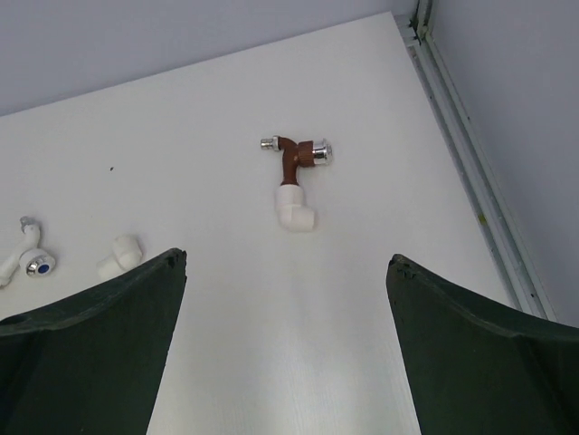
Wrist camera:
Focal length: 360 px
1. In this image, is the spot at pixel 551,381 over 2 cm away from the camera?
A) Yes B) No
A
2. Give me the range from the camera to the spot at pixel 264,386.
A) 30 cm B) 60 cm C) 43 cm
C
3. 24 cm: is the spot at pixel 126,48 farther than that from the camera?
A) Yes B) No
A
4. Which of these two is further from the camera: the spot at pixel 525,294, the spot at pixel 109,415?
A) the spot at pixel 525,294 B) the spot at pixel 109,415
A
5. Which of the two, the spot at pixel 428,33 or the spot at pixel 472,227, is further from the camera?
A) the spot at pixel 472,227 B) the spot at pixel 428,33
B
